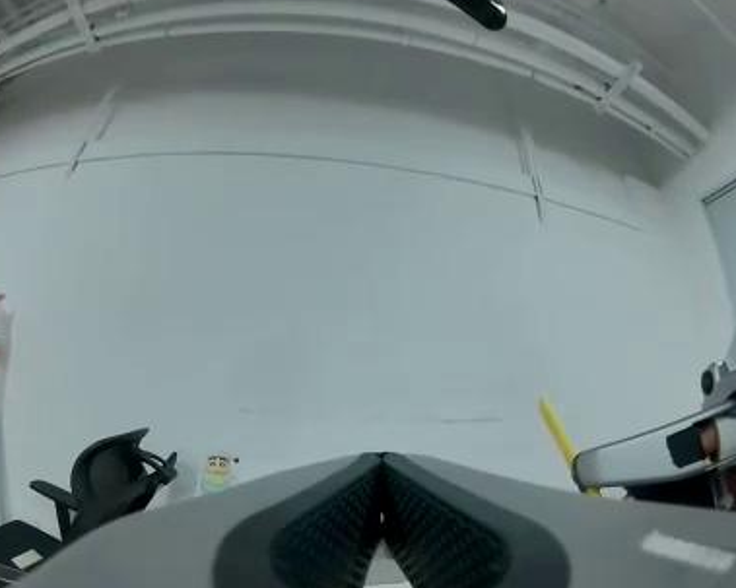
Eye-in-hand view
**Camera-to-point at [195, 398] range? Round it. Answer in a sentence.**
From the lens, the point at [195, 398] is about 0.9 m away.

**I want to know how far the point at [334, 237] is from the camera. Round it. Answer in a sentence.**
The depth at the point at [334, 237] is 1.2 m.

**What's the as-the-crow-flies distance from the point at [212, 156] to the point at [426, 198]? Round it. Answer in a sentence.**
In the real scene, the point at [212, 156] and the point at [426, 198] are separated by 1.0 m, point to point.

**What is the depth value of the point at [426, 198]? Round it. Answer in a sentence.**
Seen from the camera, the point at [426, 198] lies at a depth of 1.3 m.

**Please tell me the depth of the point at [535, 396] as seen from the camera. Round it. Answer in a sentence.**
The point at [535, 396] appears at a camera distance of 1.1 m.

**The point at [616, 319] is how far from the camera? Round it. Answer in a sentence.**
The z-distance from the camera to the point at [616, 319] is 1.2 m.

